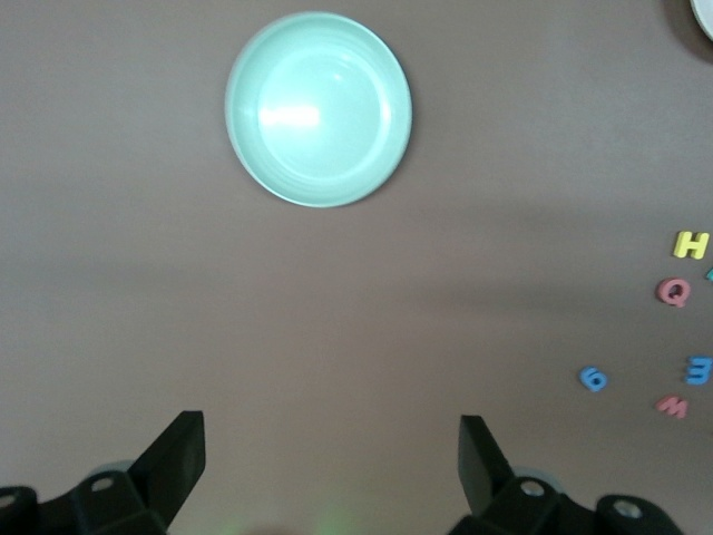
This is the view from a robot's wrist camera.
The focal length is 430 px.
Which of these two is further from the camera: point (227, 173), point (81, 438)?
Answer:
point (81, 438)
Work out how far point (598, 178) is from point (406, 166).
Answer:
8.9 inches
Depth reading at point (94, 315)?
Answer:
22.4 inches
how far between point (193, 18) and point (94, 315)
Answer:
15.3 inches
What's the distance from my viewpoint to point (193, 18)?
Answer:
18.5 inches
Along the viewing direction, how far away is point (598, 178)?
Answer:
19.7 inches
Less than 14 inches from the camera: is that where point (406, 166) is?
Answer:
no
